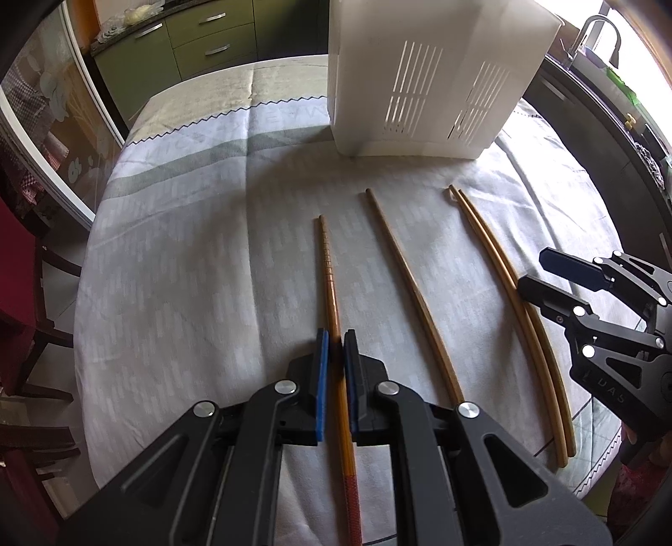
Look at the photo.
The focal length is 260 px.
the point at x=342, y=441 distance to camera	4.3 inches
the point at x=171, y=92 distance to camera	8.8 inches
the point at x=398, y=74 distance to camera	4.4 inches
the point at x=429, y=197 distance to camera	6.6 inches
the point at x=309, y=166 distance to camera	6.8 inches
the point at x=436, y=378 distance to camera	4.9 inches
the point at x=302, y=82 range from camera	8.8 inches
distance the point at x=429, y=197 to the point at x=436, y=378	4.7 inches
